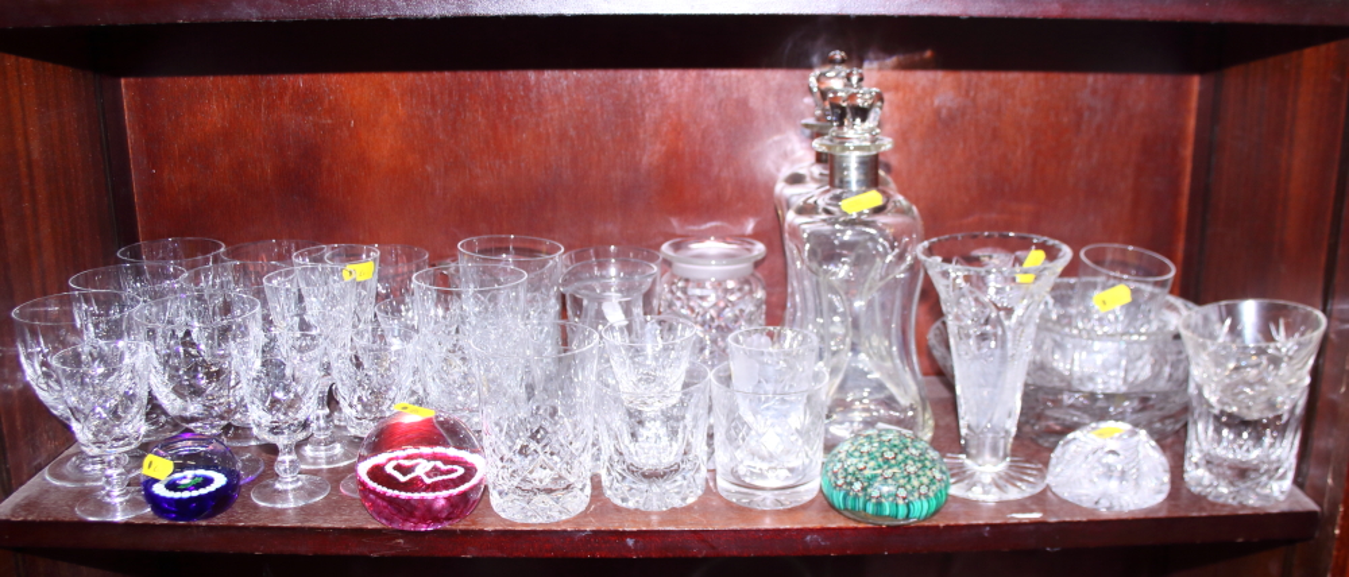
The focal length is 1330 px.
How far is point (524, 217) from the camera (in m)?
1.029
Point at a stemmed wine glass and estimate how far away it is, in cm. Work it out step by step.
Position in the image: (333, 324)
Edges: (309, 264), (331, 467)
Span in pixels = √((331 - 309)² + (467 - 264)²) = 204 px
Actual span ≈ 13.9 cm
Depth = focal length · actual span / span in pixels = 1330 · 13.9 / 204 = 90.6 cm
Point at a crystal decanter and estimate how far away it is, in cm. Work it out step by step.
Position in the image: (859, 274)
Edges: (849, 72), (873, 425)
Span in pixels = √((873 - 849)² + (425 - 72)²) = 354 px
Actual span ≈ 25.1 cm
Depth = focal length · actual span / span in pixels = 1330 · 25.1 / 354 = 94.3 cm
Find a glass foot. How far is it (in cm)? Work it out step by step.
Position in the image: (994, 479)
Edges: (951, 477), (1043, 481)
Span in pixels = √((1043 - 951)² + (481 - 477)²) = 92 px
Actual span ≈ 6.1 cm
Depth = focal length · actual span / span in pixels = 1330 · 6.1 / 92 = 88.2 cm
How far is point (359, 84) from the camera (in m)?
0.990
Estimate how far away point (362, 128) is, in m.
1.001
